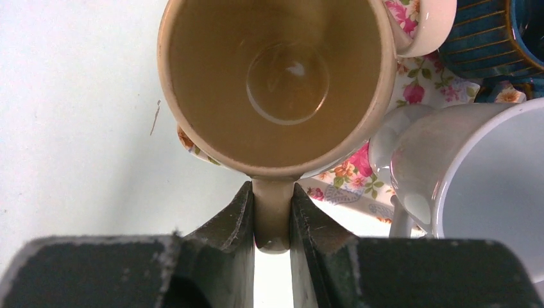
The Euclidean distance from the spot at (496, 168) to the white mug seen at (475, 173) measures 1.1 centimetres.
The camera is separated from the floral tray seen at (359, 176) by 20.9 centimetres.
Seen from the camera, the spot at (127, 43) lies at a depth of 17.9 centimetres.
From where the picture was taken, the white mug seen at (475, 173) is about 16.1 centimetres away.
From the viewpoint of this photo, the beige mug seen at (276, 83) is 14.2 centimetres away.
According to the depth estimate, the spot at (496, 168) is 15.3 centimetres from the camera.
